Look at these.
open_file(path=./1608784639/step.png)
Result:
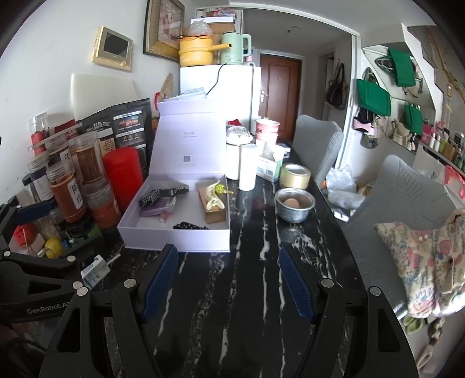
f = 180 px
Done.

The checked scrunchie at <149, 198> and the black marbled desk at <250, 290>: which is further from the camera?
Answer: the checked scrunchie
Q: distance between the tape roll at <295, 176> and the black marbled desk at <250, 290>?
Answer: approx. 37.8 centimetres
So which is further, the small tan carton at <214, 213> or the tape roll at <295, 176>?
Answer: the tape roll
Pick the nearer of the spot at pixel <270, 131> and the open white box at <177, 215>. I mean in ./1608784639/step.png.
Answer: the open white box at <177, 215>
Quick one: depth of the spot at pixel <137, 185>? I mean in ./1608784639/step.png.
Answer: approx. 41.2 centimetres
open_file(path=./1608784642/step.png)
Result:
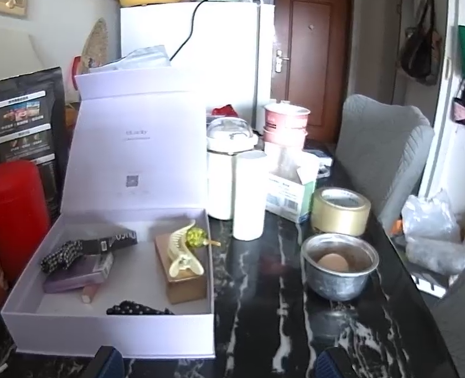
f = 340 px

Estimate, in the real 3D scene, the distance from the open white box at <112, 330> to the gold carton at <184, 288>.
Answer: approx. 10.5 centimetres
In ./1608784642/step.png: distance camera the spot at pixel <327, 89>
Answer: approx. 380.1 centimetres
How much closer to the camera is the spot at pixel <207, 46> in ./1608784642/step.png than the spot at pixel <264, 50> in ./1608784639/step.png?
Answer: 158.3 centimetres
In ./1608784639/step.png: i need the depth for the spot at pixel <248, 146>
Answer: approx. 47.3 centimetres
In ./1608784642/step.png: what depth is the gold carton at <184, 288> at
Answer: approx. 36.9 centimetres
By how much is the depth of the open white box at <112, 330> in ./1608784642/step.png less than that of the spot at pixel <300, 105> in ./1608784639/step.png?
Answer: 286.5 centimetres
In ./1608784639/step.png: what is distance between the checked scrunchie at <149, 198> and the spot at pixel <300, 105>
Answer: approx. 376.0 centimetres
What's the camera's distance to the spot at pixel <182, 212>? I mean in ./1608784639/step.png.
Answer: approx. 42.5 centimetres
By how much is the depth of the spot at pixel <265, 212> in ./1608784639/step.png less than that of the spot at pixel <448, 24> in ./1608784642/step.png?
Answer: 103.6 centimetres
